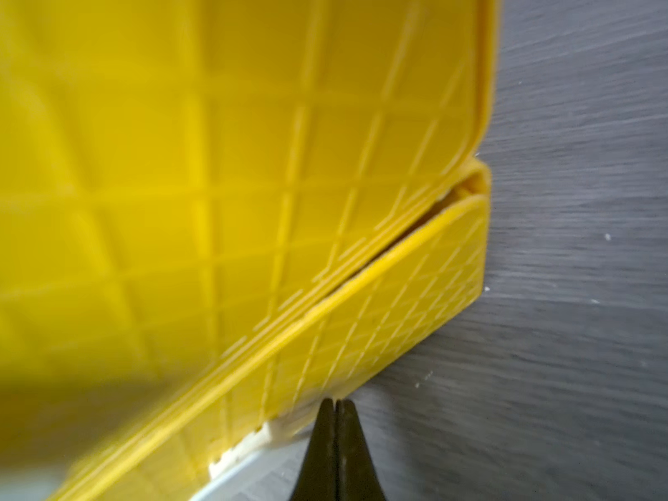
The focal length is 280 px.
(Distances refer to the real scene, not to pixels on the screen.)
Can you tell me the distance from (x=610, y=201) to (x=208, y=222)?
0.441 ft

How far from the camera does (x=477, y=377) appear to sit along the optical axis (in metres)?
0.099

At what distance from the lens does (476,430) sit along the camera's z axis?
3.69 inches

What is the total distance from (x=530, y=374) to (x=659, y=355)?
35 mm

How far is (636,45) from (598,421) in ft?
0.466

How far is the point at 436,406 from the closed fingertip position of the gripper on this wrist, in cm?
3.4

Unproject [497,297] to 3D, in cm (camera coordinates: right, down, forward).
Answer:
(6.3, 1.7, 10.5)

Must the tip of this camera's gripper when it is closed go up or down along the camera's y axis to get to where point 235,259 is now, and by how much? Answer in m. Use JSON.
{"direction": "up", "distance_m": 0.050}

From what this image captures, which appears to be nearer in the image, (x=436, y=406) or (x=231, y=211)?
(x=231, y=211)

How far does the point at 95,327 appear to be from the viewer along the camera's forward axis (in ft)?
0.136

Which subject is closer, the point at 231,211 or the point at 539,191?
the point at 231,211

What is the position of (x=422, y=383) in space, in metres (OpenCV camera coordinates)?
(0.034, 0.048, 0.106)

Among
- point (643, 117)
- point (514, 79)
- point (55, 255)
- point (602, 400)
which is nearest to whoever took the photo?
point (55, 255)

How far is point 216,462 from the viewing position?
90 mm

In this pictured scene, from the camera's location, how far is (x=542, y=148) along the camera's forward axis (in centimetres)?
11.8

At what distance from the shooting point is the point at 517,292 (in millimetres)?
103

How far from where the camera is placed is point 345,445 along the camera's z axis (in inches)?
2.79

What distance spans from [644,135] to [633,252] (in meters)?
0.046

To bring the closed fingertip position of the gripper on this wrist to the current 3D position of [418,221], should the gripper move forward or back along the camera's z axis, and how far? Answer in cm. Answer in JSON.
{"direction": "back", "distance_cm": 3.5}

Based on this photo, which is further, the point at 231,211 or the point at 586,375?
the point at 586,375

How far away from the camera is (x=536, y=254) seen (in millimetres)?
104

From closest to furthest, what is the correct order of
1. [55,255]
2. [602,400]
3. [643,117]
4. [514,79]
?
[55,255]
[602,400]
[643,117]
[514,79]

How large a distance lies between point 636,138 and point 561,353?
0.273 ft

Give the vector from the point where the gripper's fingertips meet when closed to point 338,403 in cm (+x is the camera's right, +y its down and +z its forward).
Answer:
(-0.3, -0.7, -0.7)

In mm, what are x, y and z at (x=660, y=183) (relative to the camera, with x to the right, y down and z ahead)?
(116, -22, 95)

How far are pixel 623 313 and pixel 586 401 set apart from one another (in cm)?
2.9

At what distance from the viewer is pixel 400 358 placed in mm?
113
